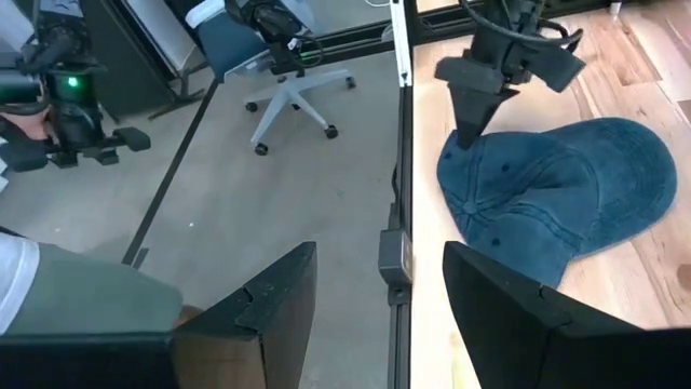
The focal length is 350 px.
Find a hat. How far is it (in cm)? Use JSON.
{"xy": [555, 192], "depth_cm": 34.2}
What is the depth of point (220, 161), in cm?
212.2
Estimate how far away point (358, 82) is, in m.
2.113
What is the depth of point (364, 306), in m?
1.314
